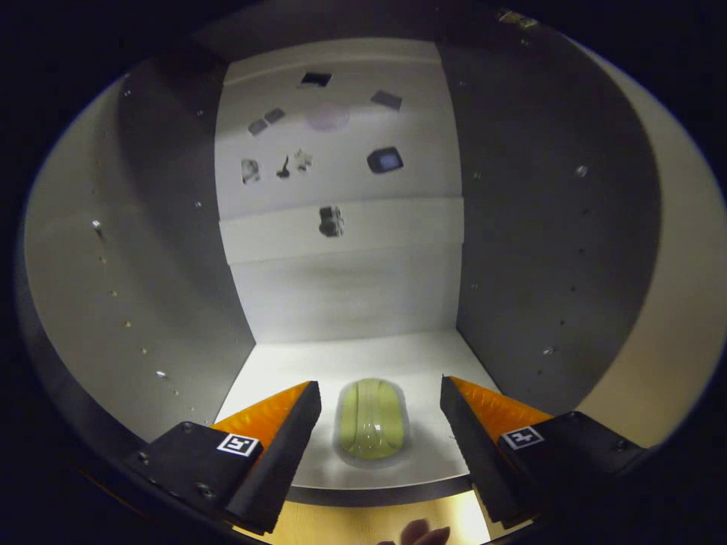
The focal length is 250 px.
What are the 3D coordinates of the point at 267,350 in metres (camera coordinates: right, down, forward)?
(-0.155, 0.141, 0.358)

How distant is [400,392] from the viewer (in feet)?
0.813

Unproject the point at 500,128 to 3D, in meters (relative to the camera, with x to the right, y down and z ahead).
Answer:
(0.136, -0.173, 0.183)

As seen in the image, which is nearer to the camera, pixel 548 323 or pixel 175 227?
pixel 548 323

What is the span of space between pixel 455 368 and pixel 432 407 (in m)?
0.078

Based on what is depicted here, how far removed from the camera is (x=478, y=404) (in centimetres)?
9.6

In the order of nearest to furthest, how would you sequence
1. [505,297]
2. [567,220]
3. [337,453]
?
1. [567,220]
2. [337,453]
3. [505,297]

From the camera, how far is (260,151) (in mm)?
291

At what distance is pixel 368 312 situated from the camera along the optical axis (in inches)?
14.56

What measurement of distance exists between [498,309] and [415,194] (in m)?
0.202

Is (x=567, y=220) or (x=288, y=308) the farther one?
(x=288, y=308)

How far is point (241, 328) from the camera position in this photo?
0.348 meters

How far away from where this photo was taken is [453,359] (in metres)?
0.299

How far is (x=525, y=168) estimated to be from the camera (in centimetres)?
16.9

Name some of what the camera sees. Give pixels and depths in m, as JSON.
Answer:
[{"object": "open white cabinet", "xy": [343, 288], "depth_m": 0.355}]

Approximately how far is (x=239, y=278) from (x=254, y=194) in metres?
0.143

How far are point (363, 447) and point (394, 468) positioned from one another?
0.037m

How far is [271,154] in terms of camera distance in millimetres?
294
